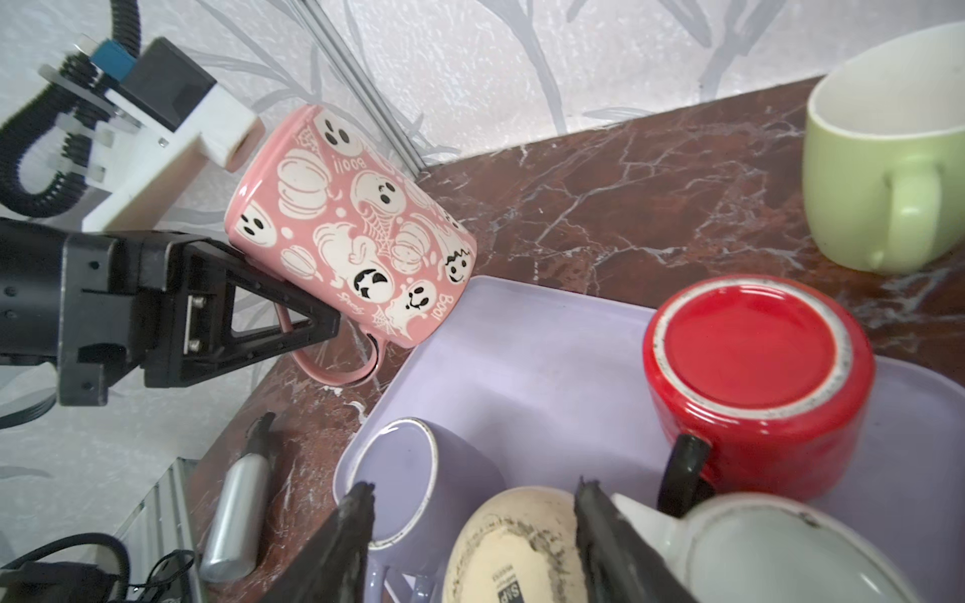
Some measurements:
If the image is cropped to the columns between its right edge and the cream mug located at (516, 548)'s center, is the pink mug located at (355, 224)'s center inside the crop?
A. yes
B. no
B

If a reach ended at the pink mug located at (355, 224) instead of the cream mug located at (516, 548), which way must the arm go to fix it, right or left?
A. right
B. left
A

